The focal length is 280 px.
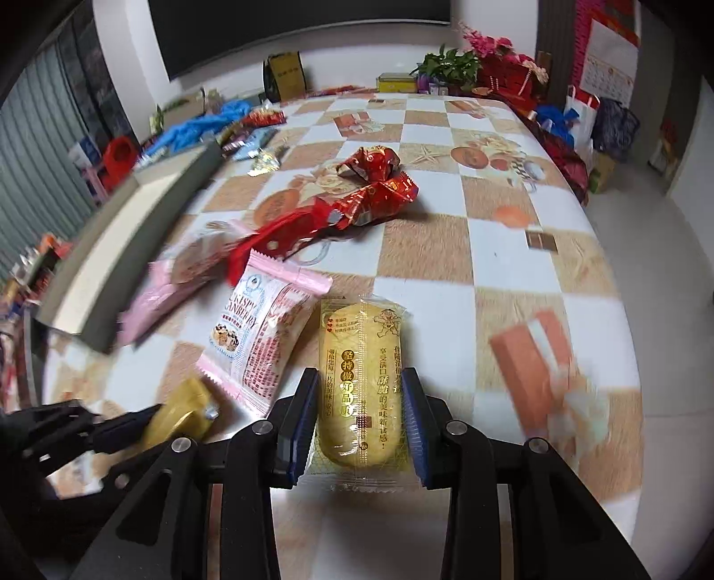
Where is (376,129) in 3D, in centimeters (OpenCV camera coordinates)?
(2.0, -21.9, 29.1)

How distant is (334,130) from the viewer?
29.9 centimetres

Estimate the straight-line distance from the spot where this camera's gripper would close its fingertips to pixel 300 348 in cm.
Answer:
4.0

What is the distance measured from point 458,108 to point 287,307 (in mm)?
409

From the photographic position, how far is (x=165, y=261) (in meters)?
0.147

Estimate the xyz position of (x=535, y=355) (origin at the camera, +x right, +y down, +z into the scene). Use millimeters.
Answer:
(97, 28, 128)

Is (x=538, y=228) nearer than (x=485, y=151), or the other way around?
(x=538, y=228)

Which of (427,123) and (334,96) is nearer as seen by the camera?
(427,123)

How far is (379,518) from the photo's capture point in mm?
97

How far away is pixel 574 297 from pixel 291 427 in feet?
0.588

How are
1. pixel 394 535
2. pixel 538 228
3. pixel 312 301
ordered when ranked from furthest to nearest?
pixel 538 228 → pixel 312 301 → pixel 394 535

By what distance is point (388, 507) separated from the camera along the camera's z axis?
3.90 inches

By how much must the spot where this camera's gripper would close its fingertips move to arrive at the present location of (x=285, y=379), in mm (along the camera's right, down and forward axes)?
(-40, 2, 8)

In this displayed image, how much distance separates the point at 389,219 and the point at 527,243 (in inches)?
4.09

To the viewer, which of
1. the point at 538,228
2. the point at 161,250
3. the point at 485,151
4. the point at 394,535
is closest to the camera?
the point at 394,535

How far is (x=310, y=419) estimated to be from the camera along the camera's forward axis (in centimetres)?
8.9

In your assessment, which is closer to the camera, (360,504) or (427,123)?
(360,504)

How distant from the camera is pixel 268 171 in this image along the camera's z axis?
0.840 ft

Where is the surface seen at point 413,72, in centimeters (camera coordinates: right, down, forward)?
(24.3, -107.3, 91.3)

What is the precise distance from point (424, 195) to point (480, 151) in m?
0.117

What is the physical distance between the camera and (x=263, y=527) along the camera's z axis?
4.1 centimetres

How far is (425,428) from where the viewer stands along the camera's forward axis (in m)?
0.077

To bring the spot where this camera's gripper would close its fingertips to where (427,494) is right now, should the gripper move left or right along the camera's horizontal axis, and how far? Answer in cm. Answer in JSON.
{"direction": "right", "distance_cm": 2.9}

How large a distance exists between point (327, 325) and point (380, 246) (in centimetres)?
8.1

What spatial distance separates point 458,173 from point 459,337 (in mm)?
166

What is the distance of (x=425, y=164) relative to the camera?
0.766 feet

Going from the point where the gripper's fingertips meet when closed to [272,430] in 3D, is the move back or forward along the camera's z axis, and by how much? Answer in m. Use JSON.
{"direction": "back", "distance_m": 0.054}
